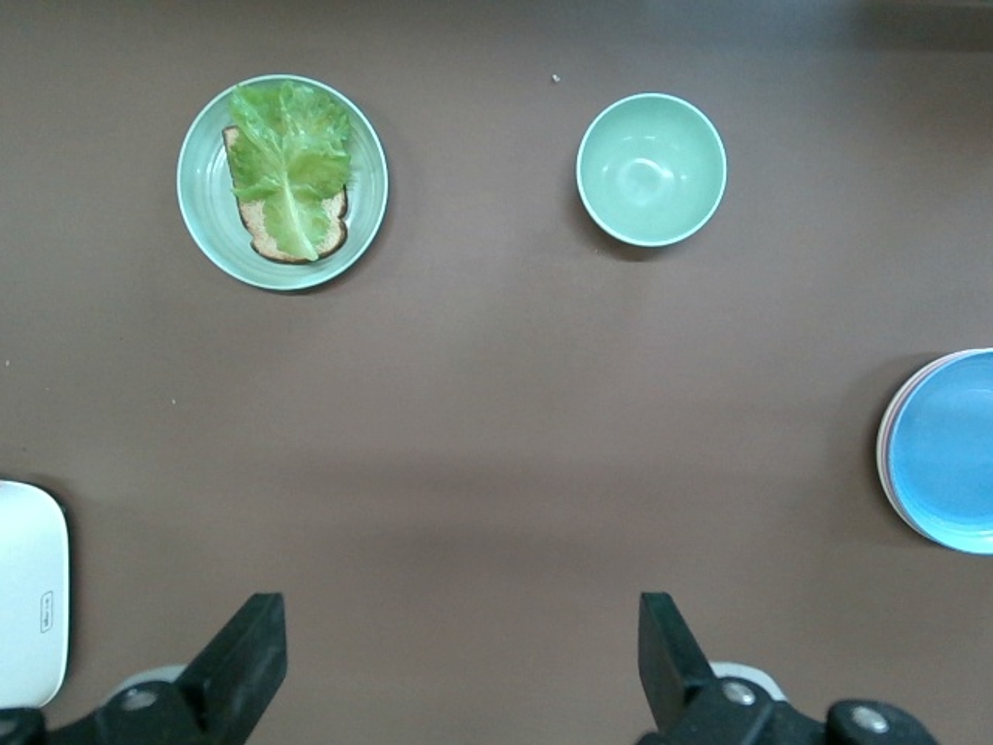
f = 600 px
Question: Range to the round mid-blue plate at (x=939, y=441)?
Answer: 59.2 centimeters.

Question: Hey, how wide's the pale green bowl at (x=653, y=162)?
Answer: 13.3 centimeters.

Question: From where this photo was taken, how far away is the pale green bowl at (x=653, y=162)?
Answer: 57.0 centimeters.

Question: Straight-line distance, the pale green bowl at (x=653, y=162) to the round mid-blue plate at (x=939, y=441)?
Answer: 39.6 centimeters.

